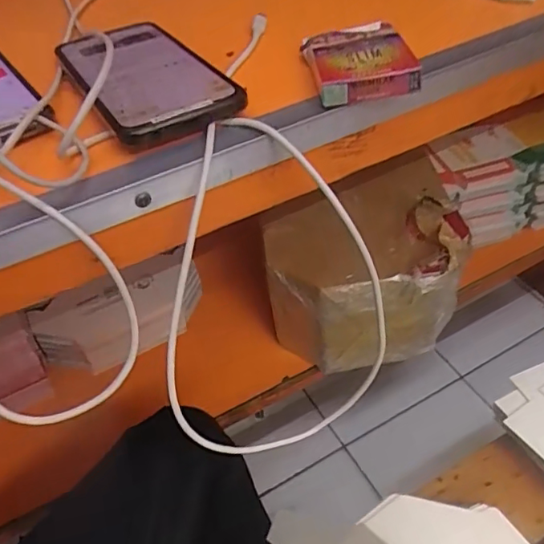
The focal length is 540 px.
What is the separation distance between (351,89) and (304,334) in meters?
0.502

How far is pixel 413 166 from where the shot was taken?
871 millimetres

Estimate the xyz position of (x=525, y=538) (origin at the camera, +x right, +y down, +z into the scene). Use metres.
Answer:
(0.236, 0.248, 0.504)

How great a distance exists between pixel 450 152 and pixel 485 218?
0.141 metres

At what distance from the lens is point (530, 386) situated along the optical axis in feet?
1.879

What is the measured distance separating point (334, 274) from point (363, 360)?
152mm

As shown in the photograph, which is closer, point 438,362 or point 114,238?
point 114,238

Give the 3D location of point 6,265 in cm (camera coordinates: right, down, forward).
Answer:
(-14.0, -0.4, 28.6)

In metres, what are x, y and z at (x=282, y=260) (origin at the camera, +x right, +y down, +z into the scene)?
(0.016, -0.017, 0.788)

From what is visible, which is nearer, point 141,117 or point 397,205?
point 141,117

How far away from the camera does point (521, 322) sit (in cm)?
124.4

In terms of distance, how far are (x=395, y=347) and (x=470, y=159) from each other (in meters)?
0.431

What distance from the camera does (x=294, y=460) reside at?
104.5 centimetres

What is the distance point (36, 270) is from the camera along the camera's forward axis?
11.64 inches

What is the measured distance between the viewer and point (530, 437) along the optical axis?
0.542 meters

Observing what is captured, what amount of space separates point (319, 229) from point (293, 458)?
1.597ft

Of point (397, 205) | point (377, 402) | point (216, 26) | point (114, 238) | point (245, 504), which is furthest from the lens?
point (377, 402)

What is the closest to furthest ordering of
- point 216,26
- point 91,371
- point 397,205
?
point 216,26 < point 397,205 < point 91,371

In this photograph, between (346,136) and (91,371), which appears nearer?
(346,136)

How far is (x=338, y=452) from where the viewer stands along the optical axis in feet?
3.534

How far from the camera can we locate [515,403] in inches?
22.16

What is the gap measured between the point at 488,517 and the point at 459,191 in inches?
23.02

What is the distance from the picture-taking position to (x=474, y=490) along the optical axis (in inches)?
21.24
